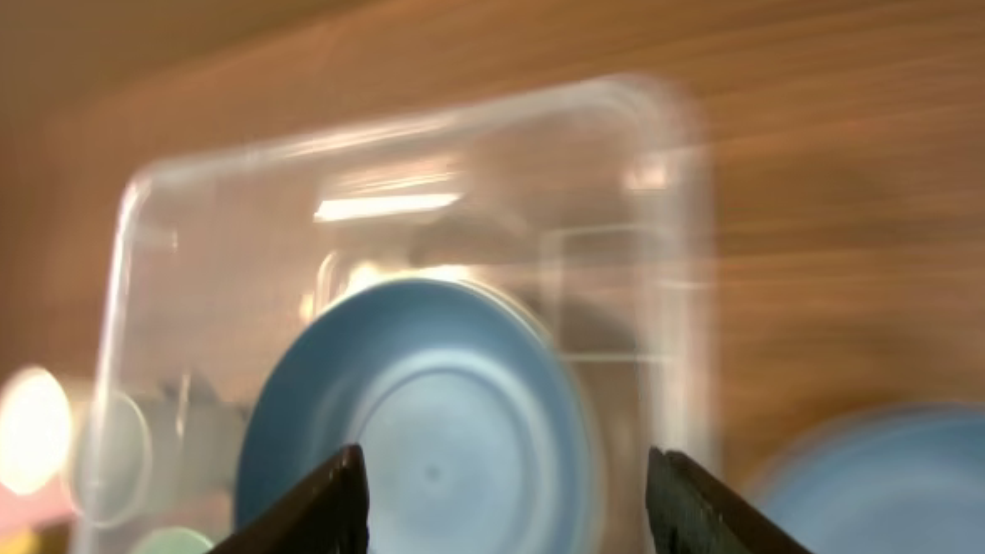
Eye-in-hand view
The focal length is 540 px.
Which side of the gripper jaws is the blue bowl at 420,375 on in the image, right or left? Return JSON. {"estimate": "left"}
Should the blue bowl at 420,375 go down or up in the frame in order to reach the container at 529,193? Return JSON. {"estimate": "up"}
